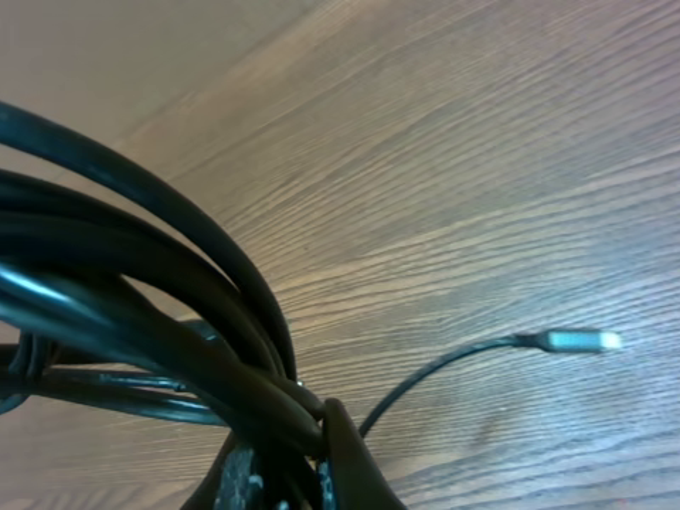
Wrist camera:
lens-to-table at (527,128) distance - 36.8 cm
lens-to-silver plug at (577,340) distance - 29.6 cm
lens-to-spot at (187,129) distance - 63.7 cm
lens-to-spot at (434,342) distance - 34.1 cm
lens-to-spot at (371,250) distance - 40.0 cm
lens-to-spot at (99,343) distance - 6.4 cm
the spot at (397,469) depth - 32.0 cm
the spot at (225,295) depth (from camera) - 7.9 cm
